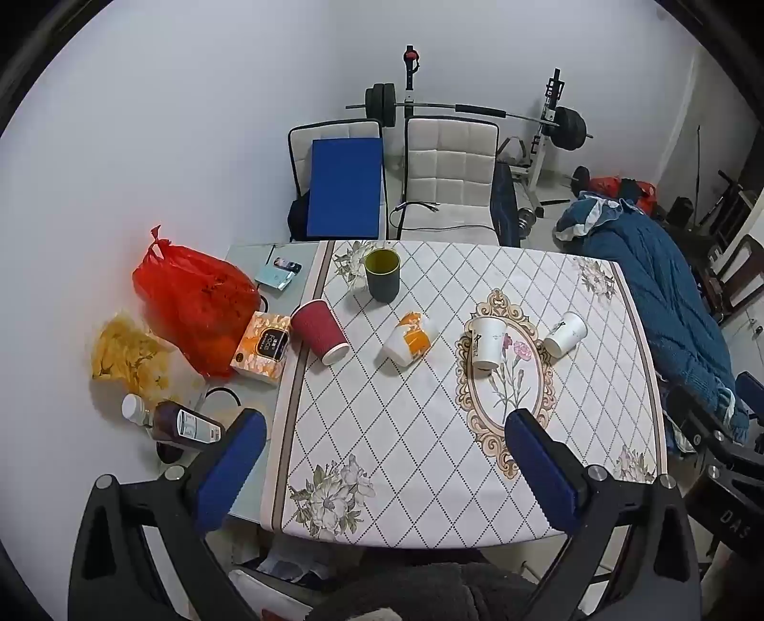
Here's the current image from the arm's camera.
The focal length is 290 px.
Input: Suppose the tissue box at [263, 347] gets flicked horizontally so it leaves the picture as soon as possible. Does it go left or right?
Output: Left
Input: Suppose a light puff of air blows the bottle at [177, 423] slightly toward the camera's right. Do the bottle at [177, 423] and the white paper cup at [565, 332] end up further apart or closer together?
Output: Closer together
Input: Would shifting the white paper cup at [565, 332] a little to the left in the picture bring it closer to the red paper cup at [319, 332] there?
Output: Yes
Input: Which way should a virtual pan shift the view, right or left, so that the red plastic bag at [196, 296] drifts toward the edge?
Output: Right
